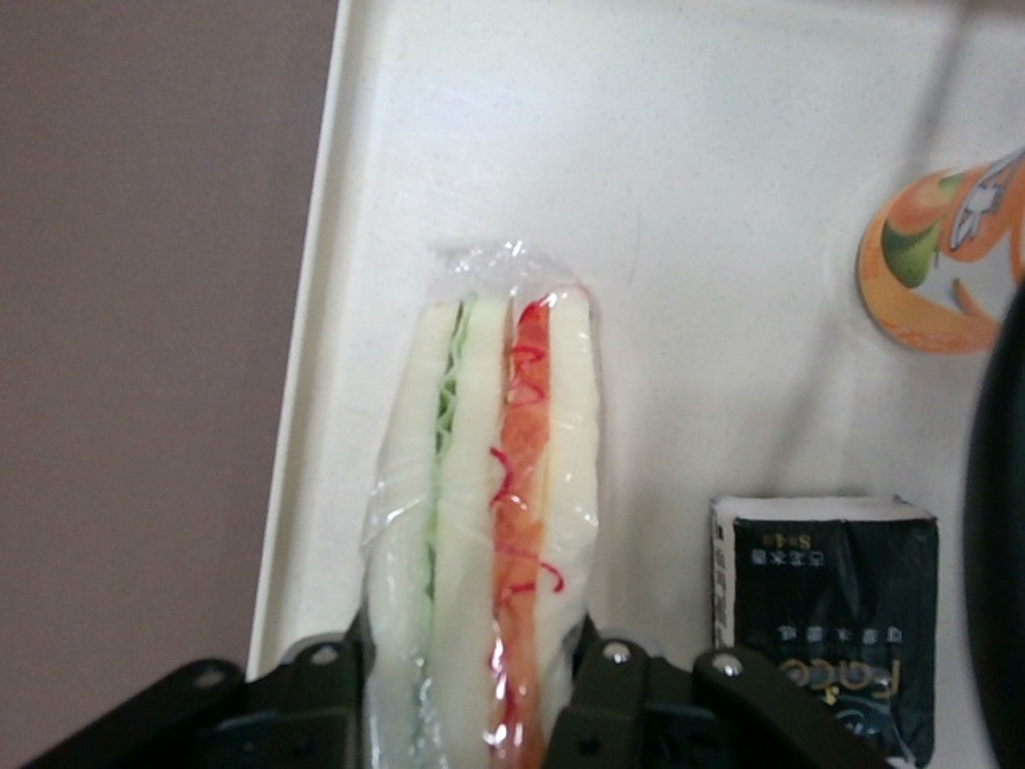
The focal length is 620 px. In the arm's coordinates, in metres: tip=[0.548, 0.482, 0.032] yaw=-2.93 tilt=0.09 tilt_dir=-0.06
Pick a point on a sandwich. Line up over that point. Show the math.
Sandwich: pixel (482, 531)
Going straight down, the gripper lands at: (480, 597)
Gap right in the picture ≈ 0.005 m
Gap up in the picture ≈ 0.027 m
Picture right, in the arm's axes = (cos(yaw), sin(yaw)) = (cos(-2.93), sin(-2.93)) = (-0.978, -0.210)
Picture up, in the arm's axes = (-sin(yaw), cos(yaw)) = (0.210, -0.978)
Move = gap right × picture right + gap up × picture up = 0.005 × (-0.978, -0.210) + 0.027 × (0.210, -0.978) = (0.001, -0.027) m
Target = tip + move = (0.548, 0.482) + (0.001, -0.027) = (0.549, 0.455) m
Length of the move = √(0.001² + (-0.027)²) = 0.027 m
Lined up before moving (within 0.02 m)? 0.027 ≥ 0.02, so no
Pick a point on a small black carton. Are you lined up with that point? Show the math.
Small black carton: pixel (825, 601)
Going straight down, the gripper lands at: (480, 597)
Gap right in the picture ≈ 0.086 m
Gap up in the picture ≈ -0.003 m
Picture right, in the arm's axes = (cos(yaw), sin(yaw)) = (cos(-2.93), sin(-2.93)) = (-0.978, -0.210)
Picture up, in the arm's axes = (-sin(yaw), cos(yaw)) = (0.210, -0.978)
Move = gap right × picture right + gap up × picture up = 0.086 × (-0.978, -0.210) + (-0.003) × (0.210, -0.978) = (-0.085, -0.015) m
Target = tip + move = (0.548, 0.482) + (-0.085, -0.015) = (0.463, 0.467) m
Length of the move = √((-0.085)² + (-0.015)²) = 0.086 m
Lined up (within 0.02 m)? 0.086 ≥ 0.02, so no
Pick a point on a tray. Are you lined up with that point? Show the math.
Tray: pixel (721, 241)
Going straight down, the gripper lands at: (480, 597)
Gap right in the picture ≈ 0.066 m
Gap up in the picture ≈ 0.091 m
Picture right, in the arm's axes = (cos(yaw), sin(yaw)) = (cos(-2.93), sin(-2.93)) = (-0.978, -0.210)
Picture up, in the arm's axes = (-sin(yaw), cos(yaw)) = (0.210, -0.978)
Move = gap right × picture right + gap up × picture up = 0.066 × (-0.978, -0.210) + 0.091 × (0.210, -0.978) = (-0.045, -0.103) m
Target = tip + move = (0.548, 0.482) + (-0.045, -0.103) = (0.503, 0.379) m
Length of the move = √((-0.045)² + (-0.103)²) = 0.112 m
Lined up (within 0.02 m)? 0.112 ≥ 0.02, so no
